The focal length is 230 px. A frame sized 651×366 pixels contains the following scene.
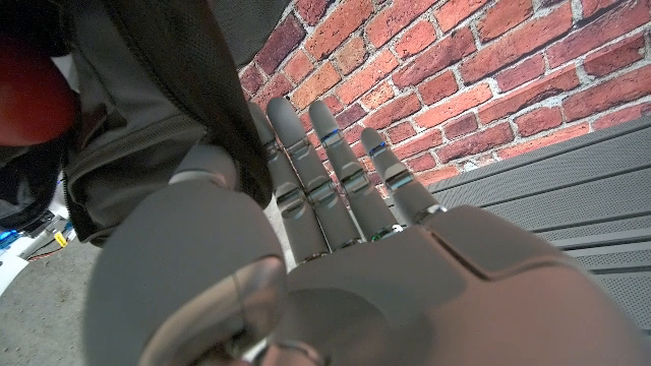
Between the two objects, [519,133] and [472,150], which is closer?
[519,133]

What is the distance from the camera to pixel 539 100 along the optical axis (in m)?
0.54

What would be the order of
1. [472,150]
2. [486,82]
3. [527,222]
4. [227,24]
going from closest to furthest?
[227,24]
[486,82]
[472,150]
[527,222]

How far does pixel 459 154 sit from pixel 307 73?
1.677 feet

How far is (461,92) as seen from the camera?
578 mm

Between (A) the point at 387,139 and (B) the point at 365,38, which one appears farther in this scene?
(A) the point at 387,139

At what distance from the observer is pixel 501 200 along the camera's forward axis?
1.25m

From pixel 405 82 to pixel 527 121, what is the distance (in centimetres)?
31.9

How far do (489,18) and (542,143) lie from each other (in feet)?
1.11

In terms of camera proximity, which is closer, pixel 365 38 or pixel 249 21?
pixel 249 21

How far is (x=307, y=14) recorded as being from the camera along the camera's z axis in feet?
1.76

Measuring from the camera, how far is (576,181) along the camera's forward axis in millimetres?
1069

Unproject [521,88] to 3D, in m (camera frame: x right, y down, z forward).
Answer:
(0.480, -0.220, 0.542)

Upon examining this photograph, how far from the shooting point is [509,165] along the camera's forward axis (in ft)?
4.21

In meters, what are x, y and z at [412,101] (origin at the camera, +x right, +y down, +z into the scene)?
(0.257, -0.226, 0.634)

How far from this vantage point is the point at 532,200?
116.1 centimetres

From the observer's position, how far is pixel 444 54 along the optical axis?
20.98 inches

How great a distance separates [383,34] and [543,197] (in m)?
1.20

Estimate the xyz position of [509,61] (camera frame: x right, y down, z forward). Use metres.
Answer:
(0.418, -0.260, 0.503)

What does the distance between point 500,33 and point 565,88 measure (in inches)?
8.03

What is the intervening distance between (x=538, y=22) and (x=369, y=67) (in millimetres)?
333

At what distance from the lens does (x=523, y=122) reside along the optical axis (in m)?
0.58

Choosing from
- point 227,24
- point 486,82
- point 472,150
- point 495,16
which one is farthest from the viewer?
point 472,150
